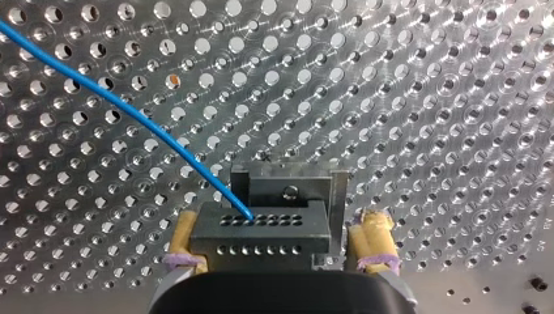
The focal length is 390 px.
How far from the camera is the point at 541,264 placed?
32.3cm

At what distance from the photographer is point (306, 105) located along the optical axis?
261 millimetres

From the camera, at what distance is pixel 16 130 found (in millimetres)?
248

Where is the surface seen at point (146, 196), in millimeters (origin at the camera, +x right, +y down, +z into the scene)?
(-92, 20, 274)

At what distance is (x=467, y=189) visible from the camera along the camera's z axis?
0.958 feet

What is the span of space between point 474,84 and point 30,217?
314 mm

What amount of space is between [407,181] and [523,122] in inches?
3.44

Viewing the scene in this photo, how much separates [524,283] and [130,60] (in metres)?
0.349

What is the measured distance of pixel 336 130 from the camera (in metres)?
0.267

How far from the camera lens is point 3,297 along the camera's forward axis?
295mm

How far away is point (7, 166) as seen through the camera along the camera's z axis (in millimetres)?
257

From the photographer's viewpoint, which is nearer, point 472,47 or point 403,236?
point 472,47

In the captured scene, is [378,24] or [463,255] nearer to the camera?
[378,24]

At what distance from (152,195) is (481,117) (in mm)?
233

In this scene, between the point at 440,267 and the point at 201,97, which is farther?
the point at 440,267

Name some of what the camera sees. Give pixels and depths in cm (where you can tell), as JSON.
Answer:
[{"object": "silver perforated metal table", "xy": [423, 98], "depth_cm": 26.2}, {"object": "small grey metal holder", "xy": [337, 196]}, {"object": "black rectangular multi-hole connector", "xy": [261, 236]}]

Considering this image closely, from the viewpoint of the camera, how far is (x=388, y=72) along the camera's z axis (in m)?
0.253

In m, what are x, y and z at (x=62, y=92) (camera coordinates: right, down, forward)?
(-0.134, -0.047, 0.244)
